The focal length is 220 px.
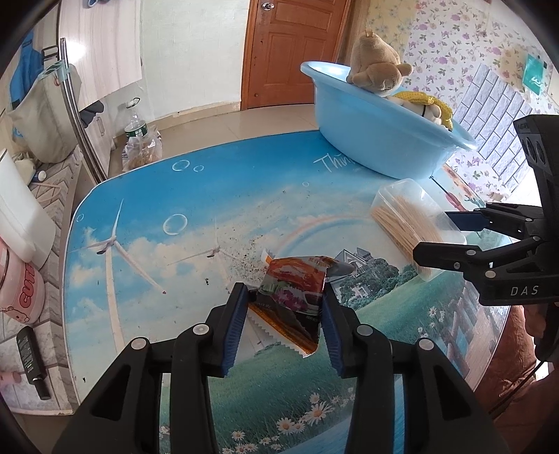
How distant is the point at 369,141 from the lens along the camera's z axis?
19.1 centimetres

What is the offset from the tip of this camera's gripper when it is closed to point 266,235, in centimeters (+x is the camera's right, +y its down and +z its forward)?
(-1.1, -3.3, 2.8)

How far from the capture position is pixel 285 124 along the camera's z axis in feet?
4.539

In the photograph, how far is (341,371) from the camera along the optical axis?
0.202 ft

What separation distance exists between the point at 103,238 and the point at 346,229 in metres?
0.209

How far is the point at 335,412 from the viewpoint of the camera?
8.8 cm

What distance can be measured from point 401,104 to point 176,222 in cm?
26.2

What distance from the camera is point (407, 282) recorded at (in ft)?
0.480

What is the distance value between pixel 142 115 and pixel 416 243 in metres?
1.562

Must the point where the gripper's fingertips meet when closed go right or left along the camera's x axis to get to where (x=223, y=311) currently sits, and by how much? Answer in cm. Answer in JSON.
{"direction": "left", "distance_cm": 2.6}

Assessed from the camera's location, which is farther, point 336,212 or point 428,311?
point 336,212

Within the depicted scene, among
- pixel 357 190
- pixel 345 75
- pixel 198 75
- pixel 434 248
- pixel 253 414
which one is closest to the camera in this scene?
pixel 253 414

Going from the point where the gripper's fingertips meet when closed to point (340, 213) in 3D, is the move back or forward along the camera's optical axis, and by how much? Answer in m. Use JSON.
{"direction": "forward", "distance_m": 0.051}

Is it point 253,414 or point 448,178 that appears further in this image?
point 448,178

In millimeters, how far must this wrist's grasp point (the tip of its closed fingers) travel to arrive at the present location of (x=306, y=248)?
39

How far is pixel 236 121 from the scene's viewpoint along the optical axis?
4.366ft

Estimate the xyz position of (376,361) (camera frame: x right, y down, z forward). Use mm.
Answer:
(32, 43, 57)

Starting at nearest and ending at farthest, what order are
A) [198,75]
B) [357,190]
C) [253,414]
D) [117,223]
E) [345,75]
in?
[253,414], [117,223], [357,190], [345,75], [198,75]

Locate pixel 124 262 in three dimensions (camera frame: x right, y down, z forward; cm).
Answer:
(-11.7, 2.2, 12.9)

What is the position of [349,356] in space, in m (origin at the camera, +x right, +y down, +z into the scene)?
(0.024, 0.044, 0.065)

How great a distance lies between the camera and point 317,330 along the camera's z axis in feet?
0.345

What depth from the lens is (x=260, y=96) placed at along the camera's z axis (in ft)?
4.709

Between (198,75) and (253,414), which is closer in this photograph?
(253,414)

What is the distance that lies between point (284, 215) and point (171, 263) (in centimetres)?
9.4

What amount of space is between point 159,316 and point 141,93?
1.465 metres

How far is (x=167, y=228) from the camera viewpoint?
151mm

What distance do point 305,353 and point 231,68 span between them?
5.307 feet
